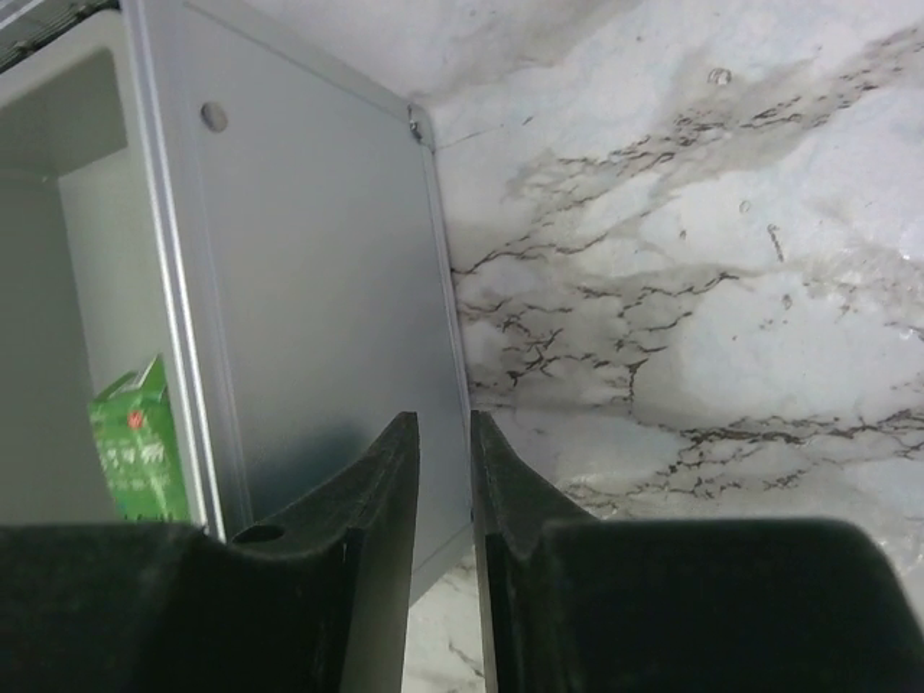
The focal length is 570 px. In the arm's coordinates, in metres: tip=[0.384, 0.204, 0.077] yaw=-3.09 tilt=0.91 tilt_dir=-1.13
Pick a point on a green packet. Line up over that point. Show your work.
Green packet: at (130, 415)
Going straight down, the gripper lands at: (523, 396)
Error right in the picture ≈ -0.061 m
Error up in the picture ≈ 0.005 m (measured parallel to the ground, though from here the point appears below the landing spot)
Picture right, in the arm's axes = (cos(yaw), sin(yaw)) = (cos(-3.09), sin(-3.09)) = (-0.999, -0.052)
Picture up, in the arm's axes = (-sin(yaw), cos(yaw)) = (0.052, -0.999)
Move = error right * picture right + error up * picture up = -0.061 * (-0.999, -0.052) + 0.005 * (0.052, -0.999) = (0.061, -0.002) m
Target = tip + move = (0.384, 0.204) + (0.061, -0.002) = (0.445, 0.202) m
Distance to move = sqrt(0.061^2 + (-0.002)^2) = 0.061 m
Lined up already (within 0.02 m)? 0.061 >= 0.02, so no
